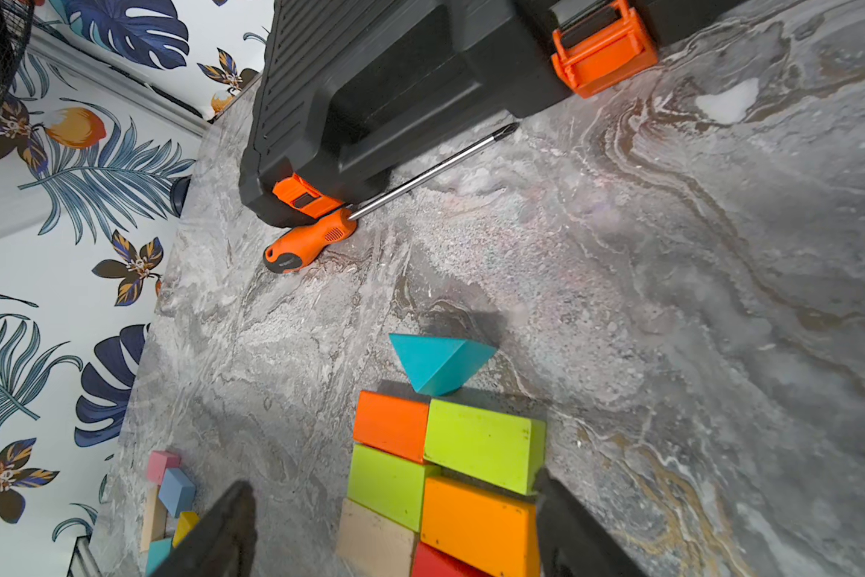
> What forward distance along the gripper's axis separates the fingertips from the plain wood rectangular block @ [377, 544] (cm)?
7.6
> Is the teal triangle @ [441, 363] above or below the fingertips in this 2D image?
above
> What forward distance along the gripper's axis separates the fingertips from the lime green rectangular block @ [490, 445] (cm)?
7.7
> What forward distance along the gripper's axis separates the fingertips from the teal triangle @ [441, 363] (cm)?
10.5
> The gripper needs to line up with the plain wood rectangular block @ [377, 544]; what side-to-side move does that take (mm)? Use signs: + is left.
+13
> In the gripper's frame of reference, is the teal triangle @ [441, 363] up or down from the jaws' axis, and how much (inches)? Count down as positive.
+1.7
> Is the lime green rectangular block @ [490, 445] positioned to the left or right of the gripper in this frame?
right
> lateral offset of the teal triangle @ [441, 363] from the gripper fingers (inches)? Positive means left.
-0.8
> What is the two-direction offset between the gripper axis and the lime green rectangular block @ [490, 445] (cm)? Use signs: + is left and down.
[-4.3, +6.8]
